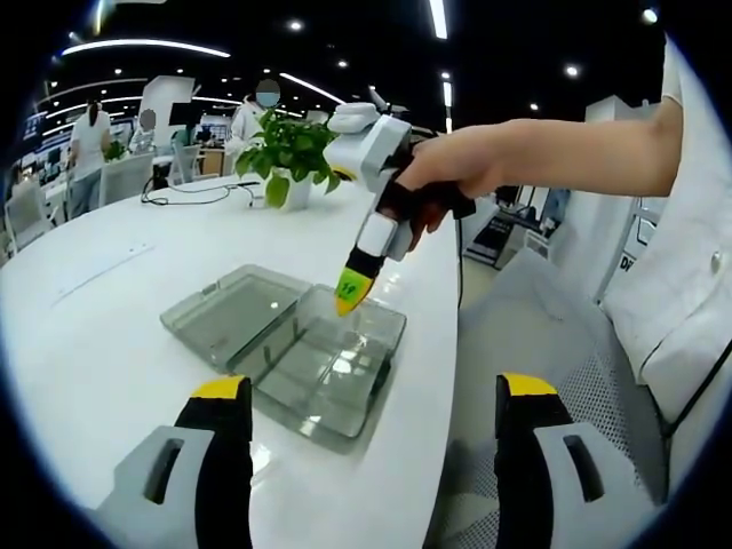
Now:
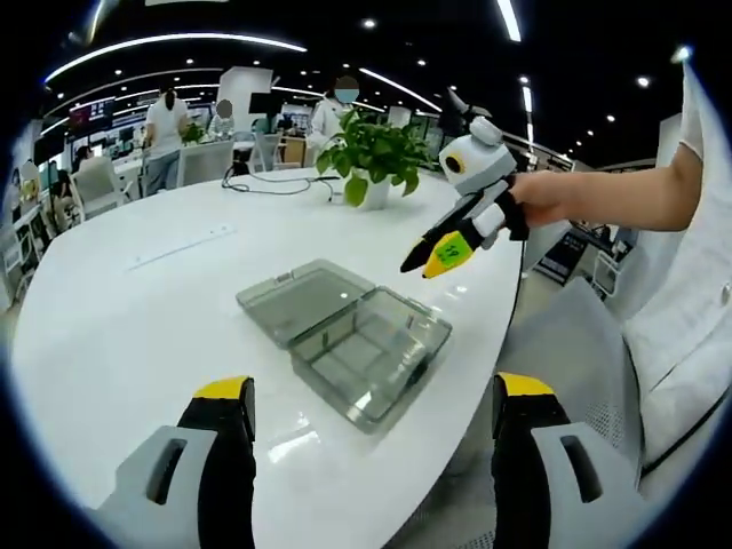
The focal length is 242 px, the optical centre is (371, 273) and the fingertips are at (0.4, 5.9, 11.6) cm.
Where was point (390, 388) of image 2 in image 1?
[353, 396]
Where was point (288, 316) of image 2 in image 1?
[222, 333]
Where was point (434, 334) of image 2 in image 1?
[387, 329]
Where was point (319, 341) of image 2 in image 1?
[261, 357]
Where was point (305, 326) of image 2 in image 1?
[243, 342]
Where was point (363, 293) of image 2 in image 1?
[299, 295]
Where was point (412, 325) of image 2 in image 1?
[360, 323]
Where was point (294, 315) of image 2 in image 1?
[228, 331]
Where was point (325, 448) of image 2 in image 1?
[301, 480]
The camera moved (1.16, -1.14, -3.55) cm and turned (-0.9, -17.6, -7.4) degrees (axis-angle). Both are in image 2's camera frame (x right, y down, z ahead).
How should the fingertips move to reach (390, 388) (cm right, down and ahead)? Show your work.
Match in image 1: (353, 396)
Lens distortion: too large to triangulate
Estimated depth ≈ 24.8 cm
Right of the camera ≈ 2.2 cm
Down from the camera ≈ 12.9 cm
From the fingertips = (right, down, depth) - fingertips = (2.2, 12.9, 24.8) - (0.4, 5.9, 11.6) = (1.8, 7.0, 13.2) cm
Would the fingertips close on that exact spot? no
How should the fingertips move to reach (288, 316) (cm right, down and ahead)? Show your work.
Match in image 1: (222, 333)
Lens distortion: too large to triangulate
Estimated depth ≈ 28.2 cm
Right of the camera ≈ -10.1 cm
Down from the camera ≈ 5.3 cm
From the fingertips = (right, down, depth) - fingertips = (-10.1, 5.3, 28.2) - (0.4, 5.9, 11.6) = (-10.5, -0.6, 16.6) cm
Would the fingertips close on that exact spot? no
